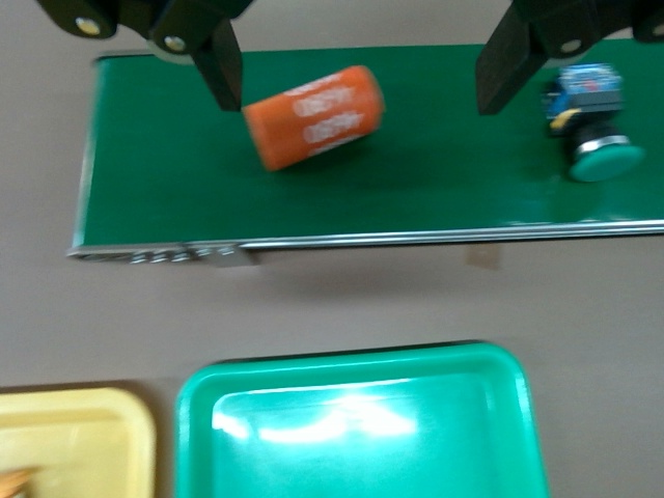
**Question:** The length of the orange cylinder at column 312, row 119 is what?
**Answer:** Somewhere around 3.2 inches.

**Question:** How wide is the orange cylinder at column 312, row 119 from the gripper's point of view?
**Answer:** It measures about 1.6 inches.

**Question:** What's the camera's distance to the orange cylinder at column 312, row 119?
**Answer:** The orange cylinder at column 312, row 119 sits about 9.4 inches away.

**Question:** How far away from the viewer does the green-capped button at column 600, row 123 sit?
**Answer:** 10.1 inches from the camera.

